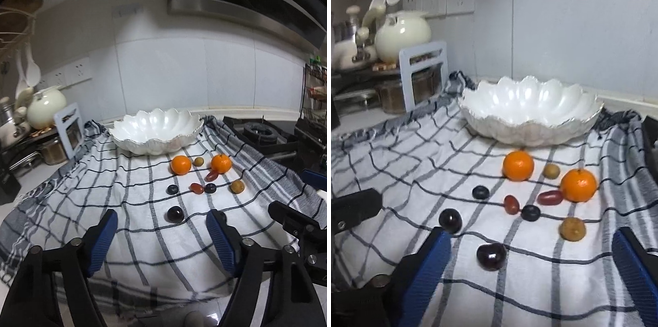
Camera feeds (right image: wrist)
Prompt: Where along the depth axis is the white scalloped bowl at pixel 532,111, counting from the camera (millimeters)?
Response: Its depth is about 563 millimeters.

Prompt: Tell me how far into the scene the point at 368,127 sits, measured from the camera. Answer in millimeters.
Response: 532 millimeters from the camera.

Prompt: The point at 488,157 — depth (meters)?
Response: It's 0.420 meters away.

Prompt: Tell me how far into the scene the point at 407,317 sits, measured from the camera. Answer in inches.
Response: That's 2.7 inches.

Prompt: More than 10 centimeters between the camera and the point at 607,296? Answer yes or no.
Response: yes

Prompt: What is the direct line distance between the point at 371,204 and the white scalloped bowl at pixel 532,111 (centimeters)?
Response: Looks like 47.1 centimeters.

